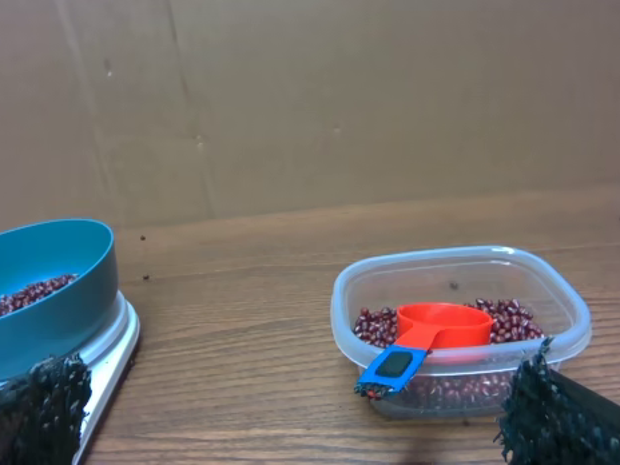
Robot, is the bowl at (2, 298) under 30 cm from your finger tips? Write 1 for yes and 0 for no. 0
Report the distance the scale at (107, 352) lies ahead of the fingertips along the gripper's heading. ~20.5 cm
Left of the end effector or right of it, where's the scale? Left
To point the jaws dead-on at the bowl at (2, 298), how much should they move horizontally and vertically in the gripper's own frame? 28.0 cm left, then 15.8 cm down
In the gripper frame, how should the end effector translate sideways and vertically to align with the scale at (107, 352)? 16.1 cm left, then 17.3 cm down
